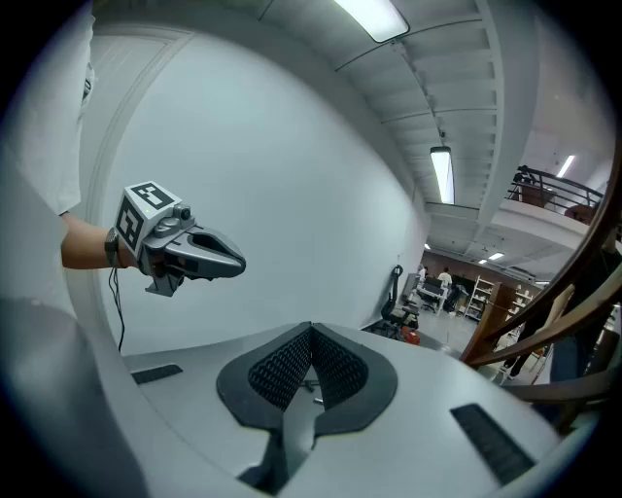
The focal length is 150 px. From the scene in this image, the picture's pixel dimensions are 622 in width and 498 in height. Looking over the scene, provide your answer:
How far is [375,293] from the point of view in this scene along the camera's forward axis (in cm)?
197.4

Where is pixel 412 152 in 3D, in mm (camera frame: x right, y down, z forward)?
(1288, -1270, 1466)

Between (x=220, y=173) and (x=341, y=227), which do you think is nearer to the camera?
(x=220, y=173)

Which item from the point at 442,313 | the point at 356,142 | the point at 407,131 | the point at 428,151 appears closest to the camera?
the point at 356,142

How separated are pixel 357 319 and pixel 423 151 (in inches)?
92.85

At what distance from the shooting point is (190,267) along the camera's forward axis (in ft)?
0.49

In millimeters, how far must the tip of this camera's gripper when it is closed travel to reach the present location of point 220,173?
771

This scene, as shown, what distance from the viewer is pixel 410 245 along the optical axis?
8.176 ft

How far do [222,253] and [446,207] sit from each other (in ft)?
12.27

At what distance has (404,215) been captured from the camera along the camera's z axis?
1.98 metres

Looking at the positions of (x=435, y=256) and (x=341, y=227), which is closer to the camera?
(x=341, y=227)

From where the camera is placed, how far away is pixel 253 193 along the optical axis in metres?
0.71

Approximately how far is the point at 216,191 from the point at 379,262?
5.968ft

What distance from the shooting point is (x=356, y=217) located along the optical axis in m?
1.27

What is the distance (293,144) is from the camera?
760mm

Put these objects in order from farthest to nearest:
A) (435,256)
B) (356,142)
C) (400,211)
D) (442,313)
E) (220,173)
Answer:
(435,256)
(442,313)
(400,211)
(356,142)
(220,173)

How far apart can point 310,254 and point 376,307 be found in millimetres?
1785

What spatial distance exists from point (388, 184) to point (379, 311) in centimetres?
204.0

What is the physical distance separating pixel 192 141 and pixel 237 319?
1.01m

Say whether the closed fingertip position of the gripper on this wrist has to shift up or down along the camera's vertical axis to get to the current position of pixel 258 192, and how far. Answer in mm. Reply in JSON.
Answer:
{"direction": "up", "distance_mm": 365}

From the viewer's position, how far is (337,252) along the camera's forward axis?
123.3 centimetres

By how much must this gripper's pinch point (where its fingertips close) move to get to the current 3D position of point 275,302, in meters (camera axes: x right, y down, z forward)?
(-0.253, 0.306, 0.868)

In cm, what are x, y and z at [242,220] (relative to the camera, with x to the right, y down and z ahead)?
(-36.8, -15.8, 71.6)

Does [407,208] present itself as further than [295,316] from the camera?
Yes

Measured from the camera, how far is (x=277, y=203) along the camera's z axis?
0.81 meters

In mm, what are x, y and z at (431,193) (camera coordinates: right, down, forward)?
(2246, -1083, 2211)

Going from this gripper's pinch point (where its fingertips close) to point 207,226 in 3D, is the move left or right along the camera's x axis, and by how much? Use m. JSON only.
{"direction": "left", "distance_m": 0.502}
